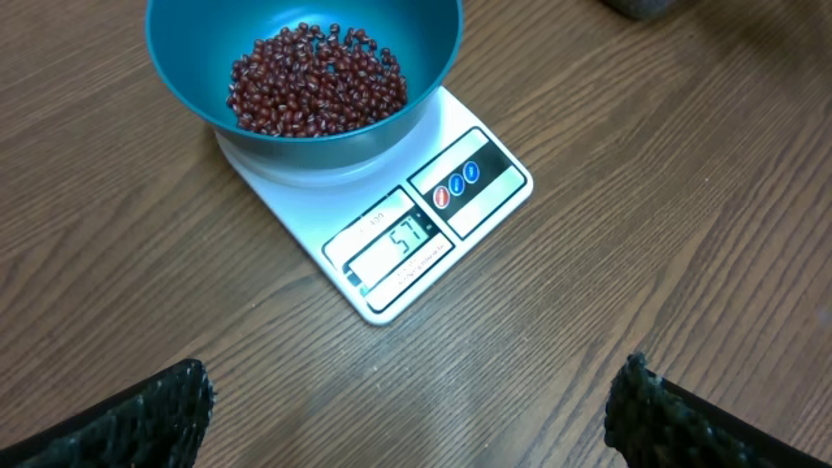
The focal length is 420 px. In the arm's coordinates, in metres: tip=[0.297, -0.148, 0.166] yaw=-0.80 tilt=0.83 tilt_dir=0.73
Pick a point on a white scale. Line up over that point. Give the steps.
White scale: pixel (385, 216)
Where the gripper would land: (400, 395)
Gap right in the picture: about -0.013 m
Gap up in the picture: about 0.109 m
Picture right, in the arm's axes = (cos(yaw), sin(yaw)) = (cos(-0.80), sin(-0.80)) = (0.697, -0.717)
Picture up, in the arm's axes = (-sin(yaw), cos(yaw)) = (0.717, 0.697)
Move = gap right * picture right + gap up * picture up = -0.013 * (0.697, -0.717) + 0.109 * (0.717, 0.697) = (0.069, 0.085) m
Target = tip + move = (0.297, -0.148) + (0.069, 0.085) = (0.366, -0.063) m
Distance to move = sqrt(0.069^2 + 0.085^2) = 0.109 m
Already lined up (within 0.02 m)? 0.109 >= 0.02, so no
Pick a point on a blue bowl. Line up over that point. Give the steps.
Blue bowl: pixel (203, 31)
Where the gripper would land: (400, 395)
Gap right in the picture: about -0.127 m
Gap up in the picture: about 0.206 m
Picture right, in the arm's axes = (cos(yaw), sin(yaw)) = (cos(-0.80), sin(-0.80)) = (0.697, -0.717)
Picture up, in the arm's axes = (-sin(yaw), cos(yaw)) = (0.717, 0.697)
Move = gap right * picture right + gap up * picture up = -0.127 * (0.697, -0.717) + 0.206 * (0.717, 0.697) = (0.059, 0.235) m
Target = tip + move = (0.297, -0.148) + (0.059, 0.235) = (0.356, 0.087) m
Distance to move = sqrt(0.059^2 + 0.235^2) = 0.242 m
Already lined up (within 0.02 m)? 0.242 >= 0.02, so no
